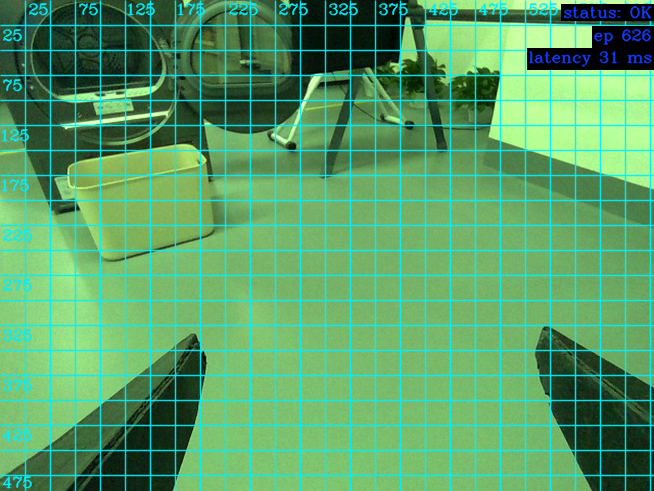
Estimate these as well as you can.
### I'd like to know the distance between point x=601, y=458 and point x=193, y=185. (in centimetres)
122.8 centimetres

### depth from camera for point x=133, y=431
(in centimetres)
7.1 centimetres

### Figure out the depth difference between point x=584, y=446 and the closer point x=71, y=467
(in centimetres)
2.3 centimetres

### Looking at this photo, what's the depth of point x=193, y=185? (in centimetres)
119.8 centimetres

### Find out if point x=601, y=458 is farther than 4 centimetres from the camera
yes

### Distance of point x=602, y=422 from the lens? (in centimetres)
7.8 centimetres

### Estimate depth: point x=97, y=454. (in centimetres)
6.4 centimetres

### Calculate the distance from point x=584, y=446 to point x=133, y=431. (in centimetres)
8.9 centimetres

